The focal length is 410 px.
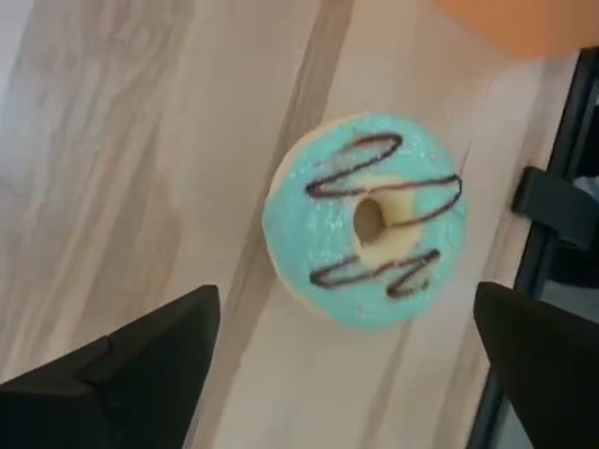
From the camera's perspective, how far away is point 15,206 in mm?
143

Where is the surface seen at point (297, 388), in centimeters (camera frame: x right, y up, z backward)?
(-0.1, -7.5, -18.5)

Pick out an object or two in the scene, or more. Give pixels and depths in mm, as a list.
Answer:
- teal-frosted doughnut (366,222): 181 mm

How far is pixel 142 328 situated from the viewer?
78mm

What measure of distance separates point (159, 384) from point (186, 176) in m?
0.101

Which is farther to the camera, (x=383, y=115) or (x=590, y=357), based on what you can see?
(x=383, y=115)

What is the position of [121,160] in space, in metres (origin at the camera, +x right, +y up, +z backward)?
(-0.066, 0.024, -0.153)

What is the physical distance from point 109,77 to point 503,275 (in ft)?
0.697

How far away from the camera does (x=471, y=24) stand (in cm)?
19.7

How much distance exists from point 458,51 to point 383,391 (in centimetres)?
17.4

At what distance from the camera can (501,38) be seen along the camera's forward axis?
0.198 metres

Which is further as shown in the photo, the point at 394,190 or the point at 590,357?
the point at 394,190

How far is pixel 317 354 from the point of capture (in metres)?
0.186

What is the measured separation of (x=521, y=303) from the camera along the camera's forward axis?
87mm

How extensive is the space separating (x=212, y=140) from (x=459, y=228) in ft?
0.370

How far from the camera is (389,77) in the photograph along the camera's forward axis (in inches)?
7.34

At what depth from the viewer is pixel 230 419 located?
6.91 inches

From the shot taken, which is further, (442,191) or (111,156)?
(442,191)
